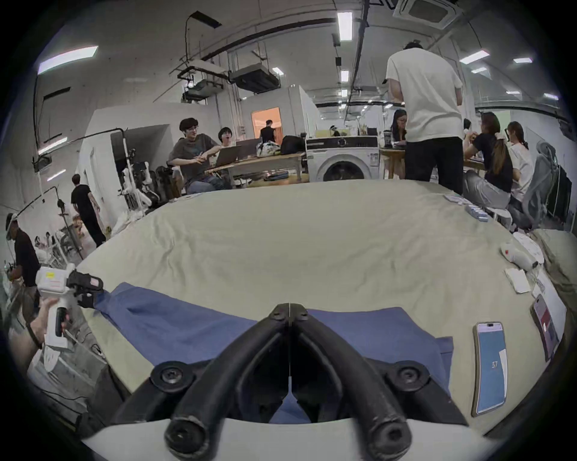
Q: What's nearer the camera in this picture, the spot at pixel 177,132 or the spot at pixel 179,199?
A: The spot at pixel 179,199
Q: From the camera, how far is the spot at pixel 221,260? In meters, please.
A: Roughly 0.39 m
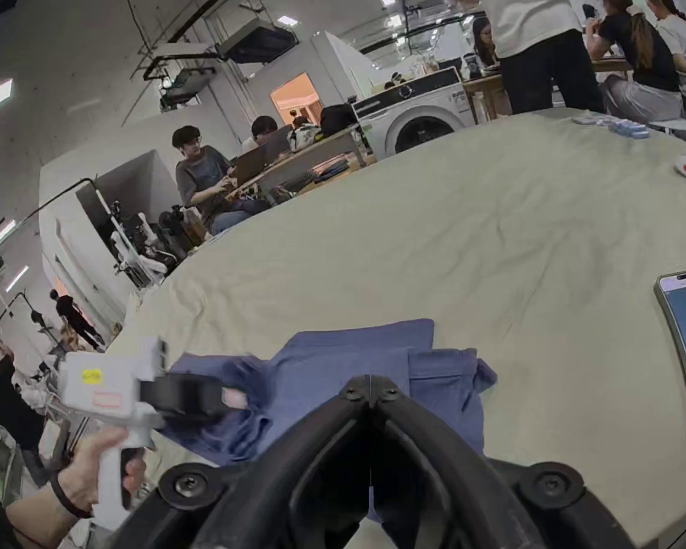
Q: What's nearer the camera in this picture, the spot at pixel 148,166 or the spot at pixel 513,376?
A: The spot at pixel 513,376
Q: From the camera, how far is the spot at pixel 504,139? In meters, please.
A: Roughly 0.57 m
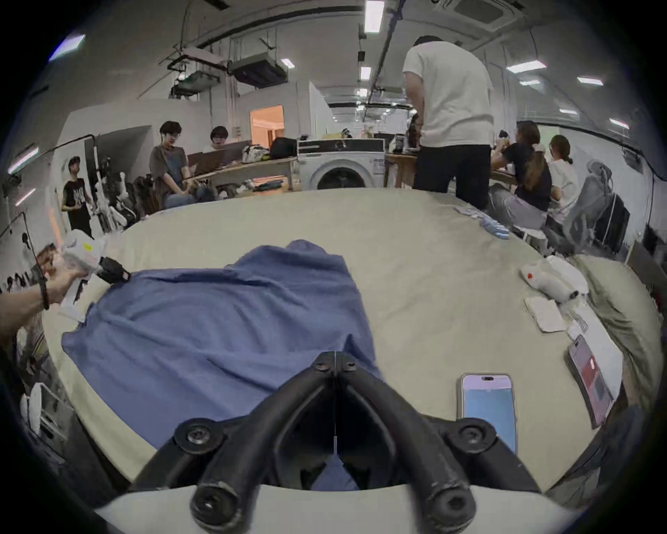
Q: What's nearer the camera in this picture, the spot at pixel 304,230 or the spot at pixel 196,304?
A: The spot at pixel 196,304
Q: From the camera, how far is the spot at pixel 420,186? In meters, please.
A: Roughly 1.03 m
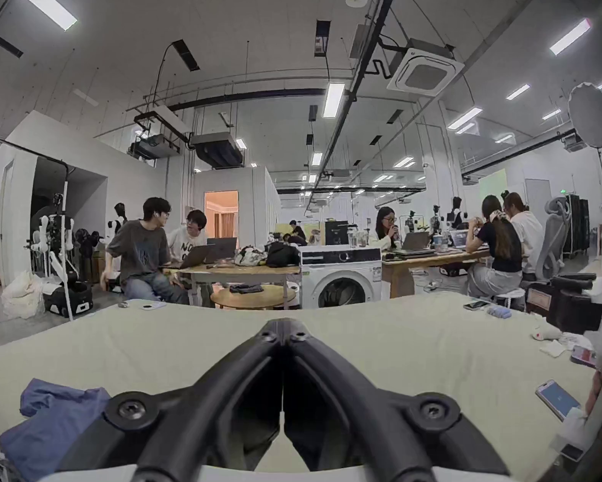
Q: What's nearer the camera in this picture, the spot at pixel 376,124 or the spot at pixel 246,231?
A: The spot at pixel 246,231
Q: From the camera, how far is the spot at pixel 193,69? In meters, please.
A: Roughly 3.91 m
